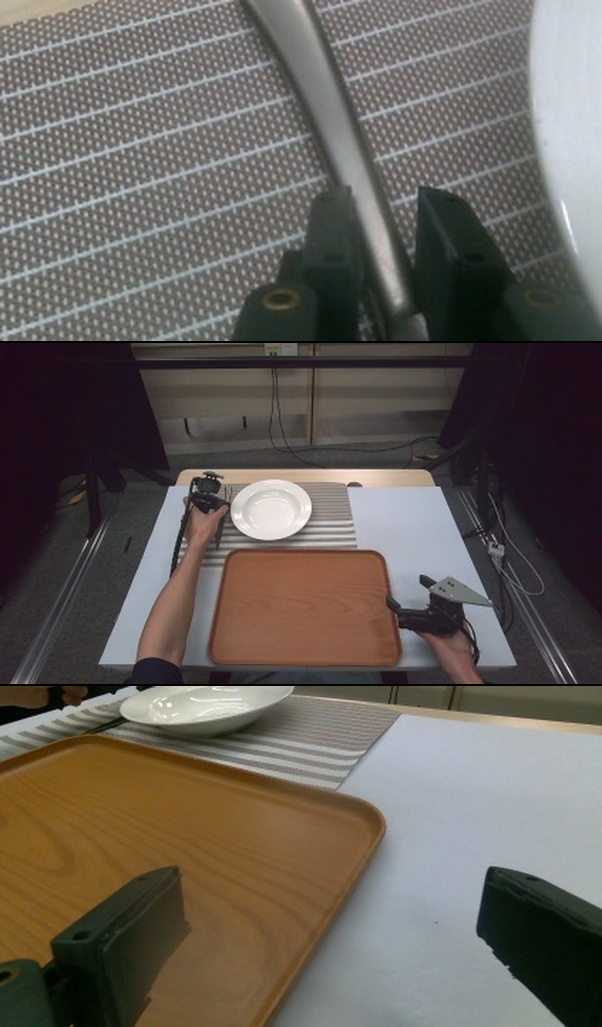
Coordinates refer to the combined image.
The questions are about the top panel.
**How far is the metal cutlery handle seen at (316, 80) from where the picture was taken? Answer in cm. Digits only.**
12

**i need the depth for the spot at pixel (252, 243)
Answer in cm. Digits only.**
11

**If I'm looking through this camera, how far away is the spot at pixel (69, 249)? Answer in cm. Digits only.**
11

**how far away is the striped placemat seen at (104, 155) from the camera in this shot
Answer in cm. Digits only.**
12

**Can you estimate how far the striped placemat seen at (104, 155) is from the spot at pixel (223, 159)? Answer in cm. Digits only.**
3

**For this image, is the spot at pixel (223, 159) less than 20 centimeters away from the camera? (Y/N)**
Y

